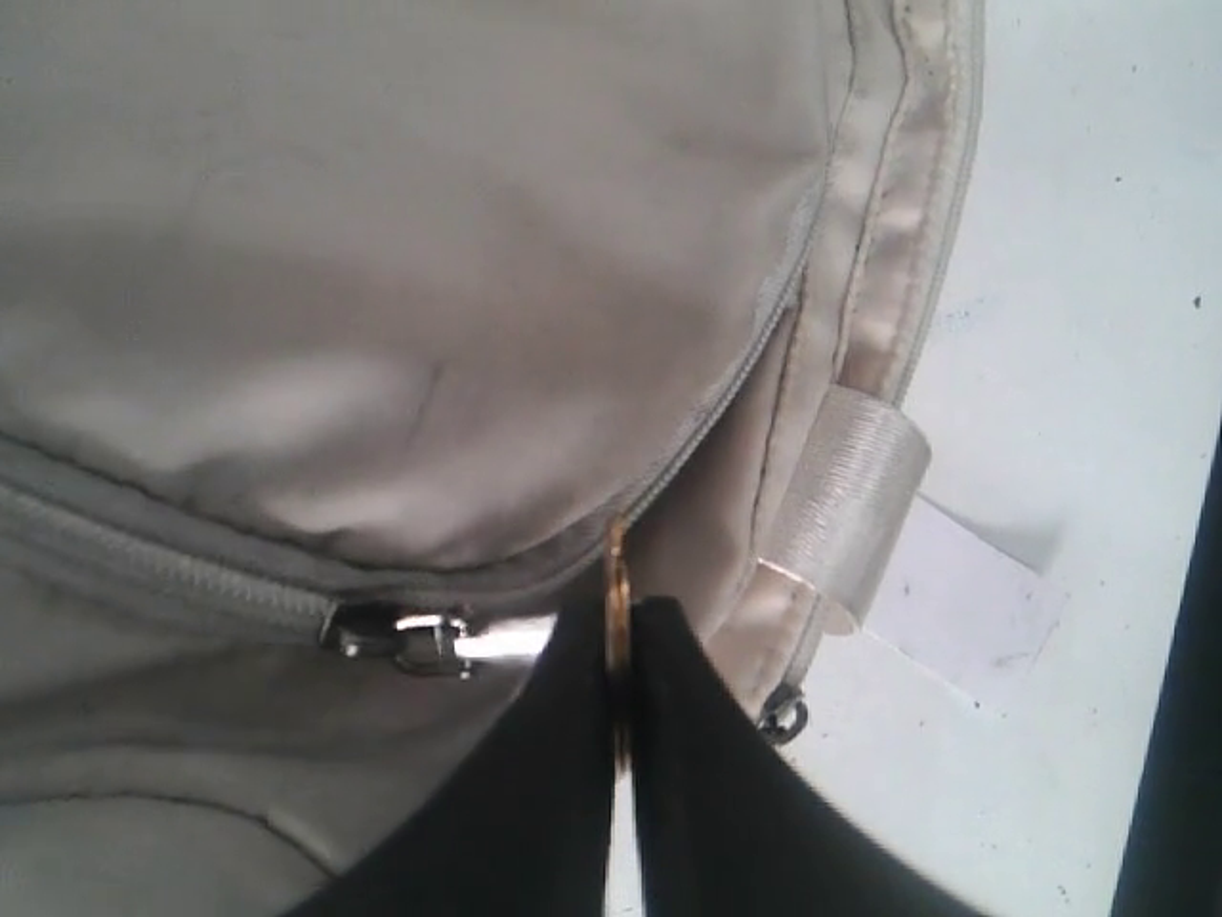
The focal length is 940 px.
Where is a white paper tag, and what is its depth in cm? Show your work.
Position in the image: (974, 616)
Opposite edges: (921, 663), (995, 550)
Size in pixels = sqrt((995 - 921)**2 + (663 - 550)**2) = 135 px
Physical size ~ 4.7 cm
Depth = focal length * physical size / size in pixels = 940 * 4.7 / 135 = 32.7 cm
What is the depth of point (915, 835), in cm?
30.8
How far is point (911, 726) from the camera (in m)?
0.310
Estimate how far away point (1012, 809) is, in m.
0.319
